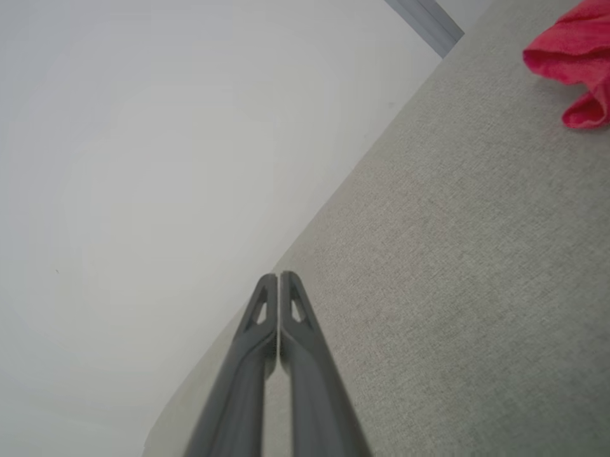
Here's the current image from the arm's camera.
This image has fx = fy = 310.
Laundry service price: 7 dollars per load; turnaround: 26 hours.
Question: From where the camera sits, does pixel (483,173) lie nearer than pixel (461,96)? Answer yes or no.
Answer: yes

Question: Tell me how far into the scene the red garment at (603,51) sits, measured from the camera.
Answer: 16.8 centimetres

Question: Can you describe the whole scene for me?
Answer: A tilted view shows a plain grey surface next to a blank white area. The tips of a grey gripper reach in from the bottom, close together. A piece of crumpled red fabric lies at the upper right, partly out of view.

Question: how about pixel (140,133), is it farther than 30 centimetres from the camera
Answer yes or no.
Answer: yes

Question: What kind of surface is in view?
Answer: A plain, speckled grey surface

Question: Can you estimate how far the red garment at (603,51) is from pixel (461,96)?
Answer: 12.0 centimetres

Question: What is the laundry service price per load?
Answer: The laundry service costs 7 dollars per load.

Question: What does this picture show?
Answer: It shows a grey gripper over a mostly empty grey surface, with some red cloth at the edge of the view.

